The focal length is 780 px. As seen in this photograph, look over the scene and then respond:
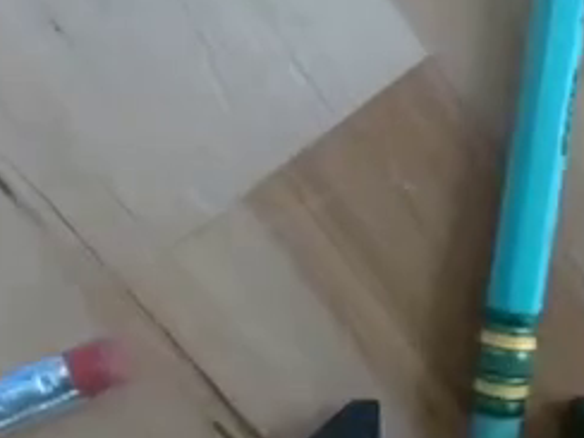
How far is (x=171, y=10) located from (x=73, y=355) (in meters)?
0.049

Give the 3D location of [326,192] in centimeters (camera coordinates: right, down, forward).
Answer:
(0.5, -0.3, 10.8)

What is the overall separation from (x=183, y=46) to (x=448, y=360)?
5.6 centimetres

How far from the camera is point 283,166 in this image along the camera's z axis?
0.108 metres

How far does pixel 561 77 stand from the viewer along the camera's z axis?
3.88 inches

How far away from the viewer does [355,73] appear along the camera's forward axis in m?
0.106

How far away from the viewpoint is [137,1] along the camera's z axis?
0.109 m

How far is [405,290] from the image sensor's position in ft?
0.353

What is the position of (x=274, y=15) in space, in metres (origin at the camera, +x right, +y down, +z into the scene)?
(-0.002, -0.027, 0.107)

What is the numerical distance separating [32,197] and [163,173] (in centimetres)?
1.8

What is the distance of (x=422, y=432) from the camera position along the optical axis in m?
0.109

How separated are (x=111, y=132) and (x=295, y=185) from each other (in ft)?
0.084

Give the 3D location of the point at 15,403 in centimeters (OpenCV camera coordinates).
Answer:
(-3.8, 2.6, 11.1)

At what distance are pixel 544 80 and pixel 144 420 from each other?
0.238ft

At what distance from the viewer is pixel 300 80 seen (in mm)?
107

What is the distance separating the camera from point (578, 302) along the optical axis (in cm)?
10.5

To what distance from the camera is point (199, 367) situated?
112 millimetres
